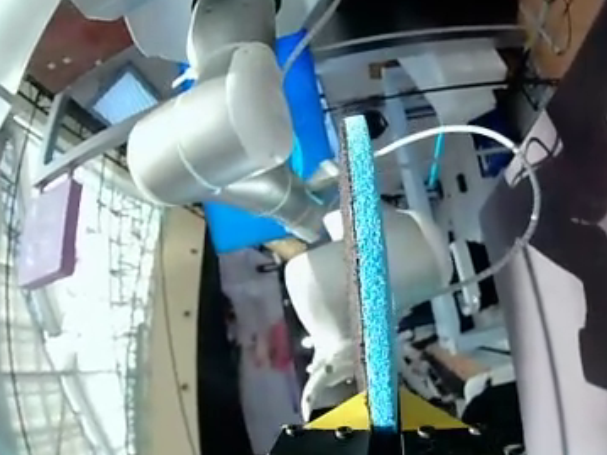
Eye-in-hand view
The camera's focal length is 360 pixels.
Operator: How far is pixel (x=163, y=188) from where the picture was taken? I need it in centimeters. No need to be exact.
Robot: 37 centimeters.
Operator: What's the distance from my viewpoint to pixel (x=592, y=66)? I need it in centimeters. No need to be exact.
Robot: 29 centimeters.
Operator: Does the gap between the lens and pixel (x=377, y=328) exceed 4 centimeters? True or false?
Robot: True.
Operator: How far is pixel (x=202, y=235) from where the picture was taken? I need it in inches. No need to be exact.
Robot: 233 inches.
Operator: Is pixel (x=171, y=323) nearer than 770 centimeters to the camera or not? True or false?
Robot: True.
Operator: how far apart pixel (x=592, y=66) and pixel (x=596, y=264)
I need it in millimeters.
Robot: 272 millimeters.
